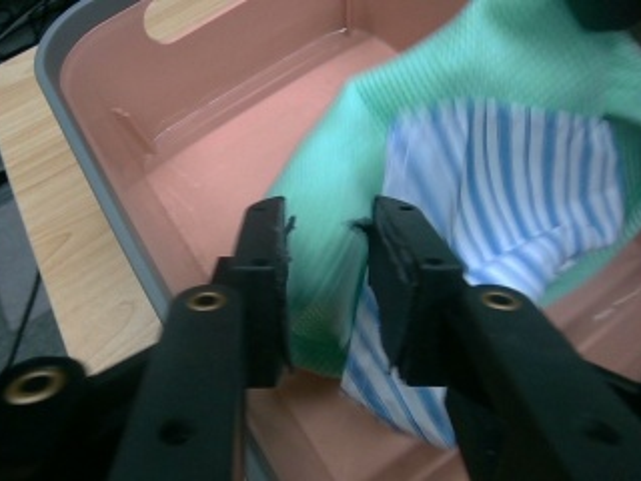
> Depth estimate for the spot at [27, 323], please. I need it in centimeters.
About 100.4 cm.
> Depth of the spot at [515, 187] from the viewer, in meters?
Looks like 0.134 m.
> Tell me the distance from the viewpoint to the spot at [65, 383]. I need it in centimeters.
Depth: 5.8 cm.
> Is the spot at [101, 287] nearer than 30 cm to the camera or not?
Yes.
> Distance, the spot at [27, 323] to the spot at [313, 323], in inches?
Somewhere around 44.8 in.
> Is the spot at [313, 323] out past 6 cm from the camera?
Yes.
